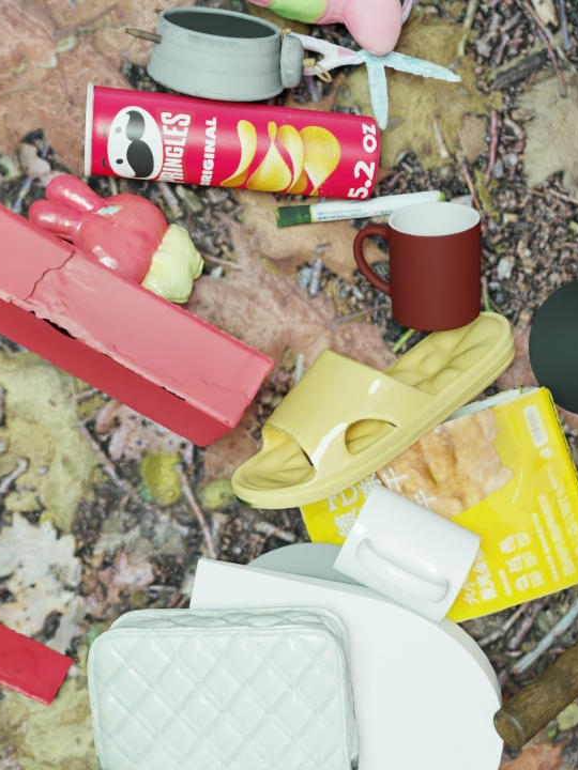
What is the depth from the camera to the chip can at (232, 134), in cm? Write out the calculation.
Edge pixels: (85, 129), (380, 158)
Real size across the view ≈ 23.1 cm
Size in pixels = √((380 − 85)² + (158 − 129)²) = 296 px
Focal length ≈ 980 px
Distance from the camera = focal length × real size / size in pixels = 980 × 23.1 / 296 = 76.5 cm
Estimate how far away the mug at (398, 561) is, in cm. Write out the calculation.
Edge pixels: (353, 524), (465, 582)
Real size across the view ≈ 9.4 cm
Size in pixels = √((465 − 353)² + (582 − 524)²) = 126 px
Distance from the camera = focal length × real size / size in pixels = 980 × 9.4 / 126 = 73.1 cm
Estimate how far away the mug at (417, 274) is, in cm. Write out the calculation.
Edge pixels: (424, 203), (423, 331)
Real size across the view ≈ 10.4 cm
Size in pixels = √((424 − 423)² + (331 − 203)²) = 128 px
Distance from the camera = focal length × real size / size in pixels = 980 × 10.4 / 128 = 79.6 cm
